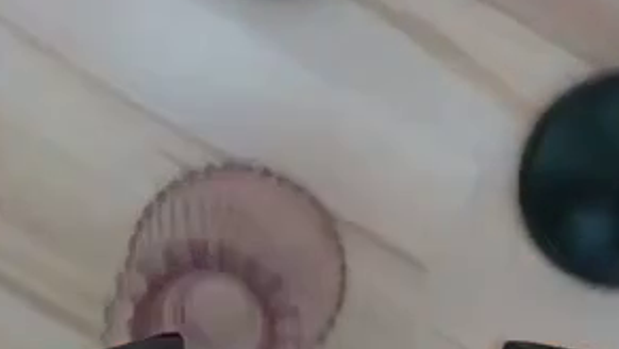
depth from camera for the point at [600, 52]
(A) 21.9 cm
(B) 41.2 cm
(A)
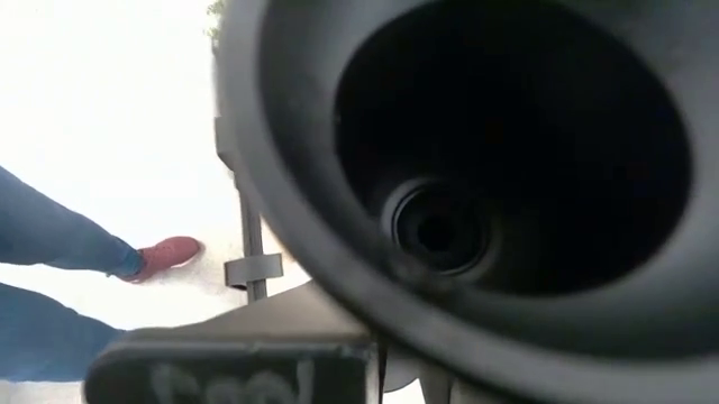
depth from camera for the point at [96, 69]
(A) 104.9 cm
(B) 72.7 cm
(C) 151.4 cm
(C)
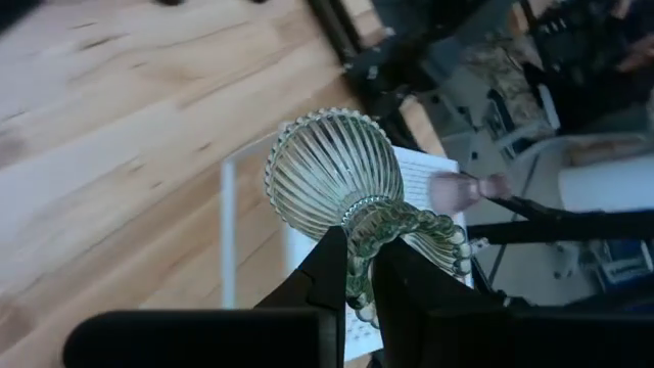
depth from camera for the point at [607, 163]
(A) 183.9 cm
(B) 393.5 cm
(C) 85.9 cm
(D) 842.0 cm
(B)
